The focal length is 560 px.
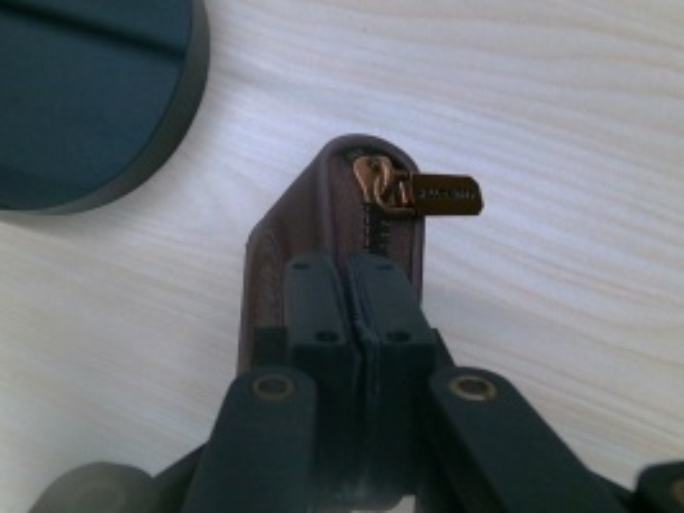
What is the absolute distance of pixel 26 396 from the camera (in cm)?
24.7

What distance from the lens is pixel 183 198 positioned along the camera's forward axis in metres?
0.25

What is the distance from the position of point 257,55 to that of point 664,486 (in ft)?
0.75

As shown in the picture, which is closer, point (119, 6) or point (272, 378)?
point (272, 378)

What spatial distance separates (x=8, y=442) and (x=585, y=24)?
1.042 feet

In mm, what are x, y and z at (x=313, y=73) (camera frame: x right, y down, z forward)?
(-13, -80, 245)

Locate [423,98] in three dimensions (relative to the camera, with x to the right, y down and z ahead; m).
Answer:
(0.035, -0.068, 0.245)

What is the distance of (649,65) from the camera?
243mm

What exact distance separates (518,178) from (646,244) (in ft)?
0.19

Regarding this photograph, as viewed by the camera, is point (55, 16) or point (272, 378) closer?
point (272, 378)

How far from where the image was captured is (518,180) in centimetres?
24.4

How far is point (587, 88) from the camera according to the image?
0.799ft

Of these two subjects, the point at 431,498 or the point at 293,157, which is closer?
the point at 431,498

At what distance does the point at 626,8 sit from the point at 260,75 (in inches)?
6.12

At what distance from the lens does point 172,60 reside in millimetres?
244

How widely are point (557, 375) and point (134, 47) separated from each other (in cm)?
23.4

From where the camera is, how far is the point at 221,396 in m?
0.25

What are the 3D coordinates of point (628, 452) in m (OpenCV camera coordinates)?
(0.120, 0.082, 0.244)

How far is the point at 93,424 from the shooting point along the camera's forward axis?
0.25 meters

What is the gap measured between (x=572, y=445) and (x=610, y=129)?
0.438ft

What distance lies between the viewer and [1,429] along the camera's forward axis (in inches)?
9.73
